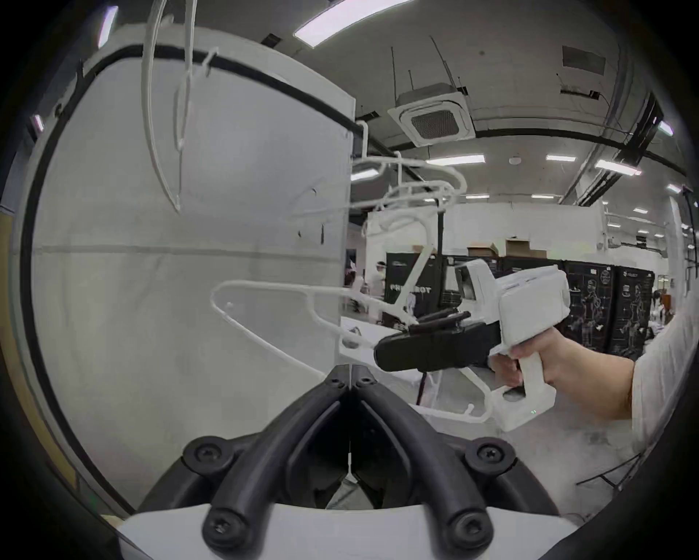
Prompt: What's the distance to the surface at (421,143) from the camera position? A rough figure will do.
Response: 284 cm

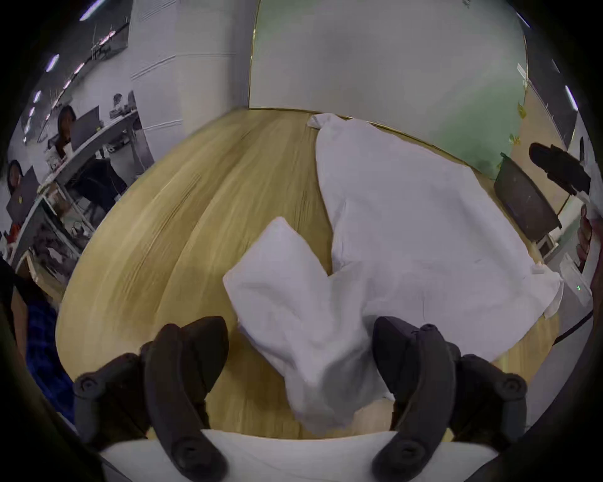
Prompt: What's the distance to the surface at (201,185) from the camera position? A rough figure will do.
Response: 20 cm

